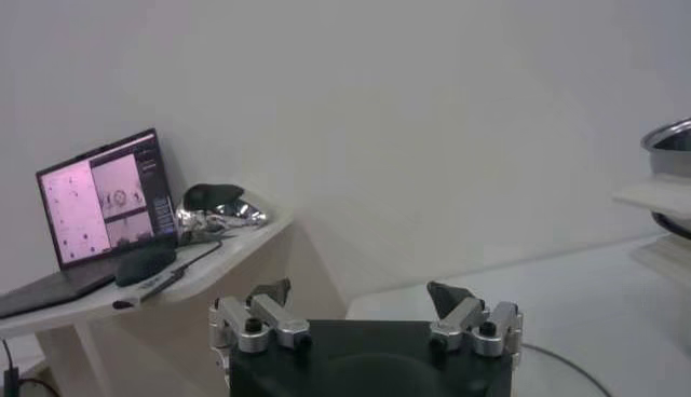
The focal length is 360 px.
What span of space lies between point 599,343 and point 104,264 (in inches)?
32.41

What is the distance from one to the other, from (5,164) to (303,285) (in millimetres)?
820

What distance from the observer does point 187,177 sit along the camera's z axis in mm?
779

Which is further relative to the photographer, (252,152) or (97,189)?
(97,189)

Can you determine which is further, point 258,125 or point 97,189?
point 97,189

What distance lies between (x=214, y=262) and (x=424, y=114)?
43.6cm

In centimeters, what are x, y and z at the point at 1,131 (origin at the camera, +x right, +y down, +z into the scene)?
(-85.2, -17.0, 86.8)

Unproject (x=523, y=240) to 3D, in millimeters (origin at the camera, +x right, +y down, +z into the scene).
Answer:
(326, 74, 655)

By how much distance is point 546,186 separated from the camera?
62.9cm

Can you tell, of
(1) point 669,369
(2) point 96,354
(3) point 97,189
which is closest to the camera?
(1) point 669,369

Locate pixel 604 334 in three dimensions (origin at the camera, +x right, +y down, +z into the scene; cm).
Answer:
(30.7, 16.1, 42.0)

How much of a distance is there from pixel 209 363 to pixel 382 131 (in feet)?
2.234

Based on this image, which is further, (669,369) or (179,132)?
(179,132)

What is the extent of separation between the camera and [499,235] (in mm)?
662

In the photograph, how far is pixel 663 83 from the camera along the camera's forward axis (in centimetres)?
56.2

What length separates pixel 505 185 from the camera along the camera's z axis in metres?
0.643

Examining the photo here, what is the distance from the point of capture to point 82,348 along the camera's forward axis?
0.879 meters

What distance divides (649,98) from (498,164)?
24.9cm

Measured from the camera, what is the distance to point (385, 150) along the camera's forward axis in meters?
0.677

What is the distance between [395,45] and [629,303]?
1.739 ft

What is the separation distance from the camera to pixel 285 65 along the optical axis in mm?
685

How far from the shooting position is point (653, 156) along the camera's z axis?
1.007ft

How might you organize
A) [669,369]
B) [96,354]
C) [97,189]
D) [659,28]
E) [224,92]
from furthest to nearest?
[96,354], [97,189], [224,92], [659,28], [669,369]
